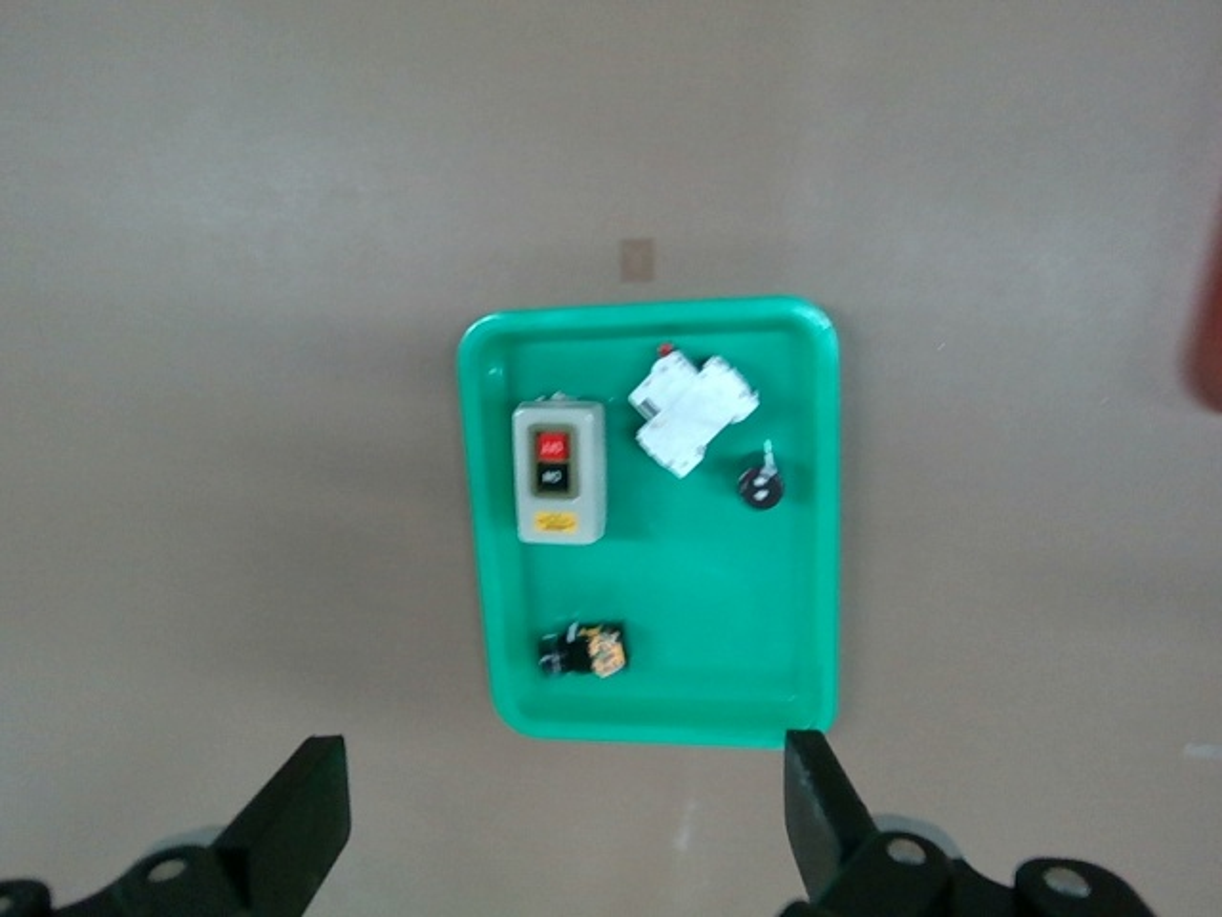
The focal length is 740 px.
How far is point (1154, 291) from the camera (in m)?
0.460
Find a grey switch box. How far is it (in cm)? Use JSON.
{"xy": [562, 472], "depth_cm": 50.0}
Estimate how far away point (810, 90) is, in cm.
46.7
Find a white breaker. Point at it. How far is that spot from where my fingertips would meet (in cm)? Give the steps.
Where the fingertips would meet: at (570, 746), depth ~ 16.4 cm
White breaker: at (692, 411), depth ~ 49.2 cm
Forward = object depth - fingertip depth = 49.2 - 16.4 = 32.8 cm
Right of the fingertips ~ 6.0 cm
Down from the fingertips ~ -9.9 cm
Straight-line distance = sqrt(forward**2 + right**2 + down**2) = sqrt(32.8**2 + 6.0**2 + (-9.9)**2) = 34.8 cm
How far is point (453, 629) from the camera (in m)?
0.601
